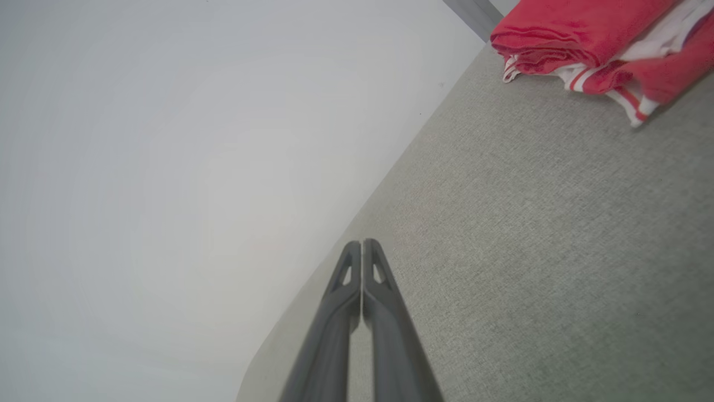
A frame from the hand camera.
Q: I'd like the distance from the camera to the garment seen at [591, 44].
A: 6.4 inches.
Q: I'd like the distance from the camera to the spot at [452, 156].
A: 11.4 inches.
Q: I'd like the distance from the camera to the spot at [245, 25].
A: 15.6 inches.
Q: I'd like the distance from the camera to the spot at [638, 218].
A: 5.1 inches.
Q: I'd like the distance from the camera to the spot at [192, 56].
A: 15.5 inches.
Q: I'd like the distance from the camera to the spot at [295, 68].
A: 17.1 inches.
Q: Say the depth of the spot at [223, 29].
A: 15.4 inches.
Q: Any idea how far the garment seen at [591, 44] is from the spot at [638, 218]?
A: 4.3 inches.
